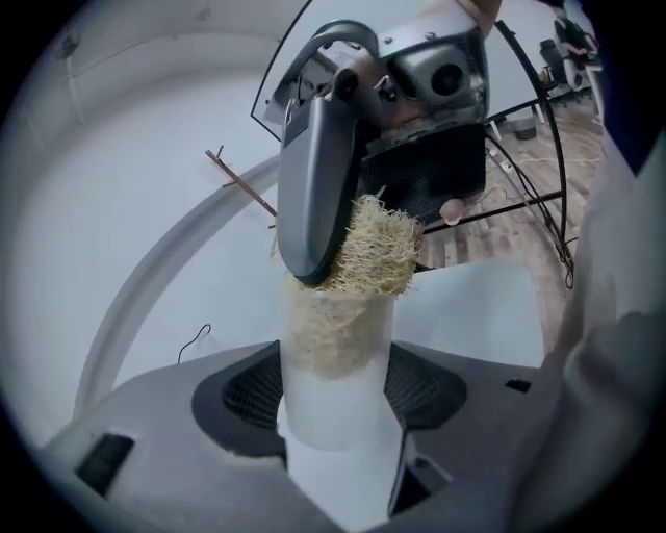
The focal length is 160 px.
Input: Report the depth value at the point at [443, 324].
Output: It's roughly 8.0in from the lens.
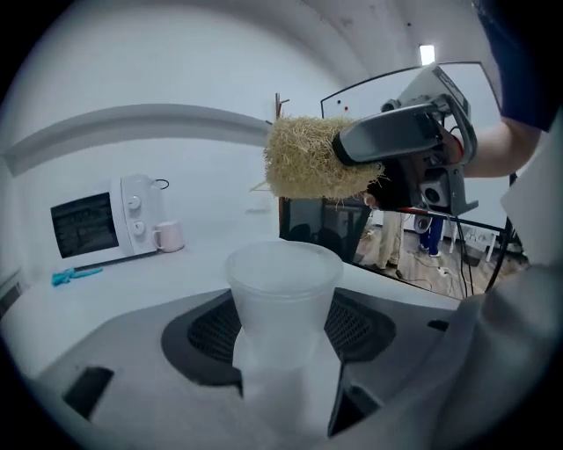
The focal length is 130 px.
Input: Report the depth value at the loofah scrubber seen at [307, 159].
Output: It's roughly 3.0in from the lens.
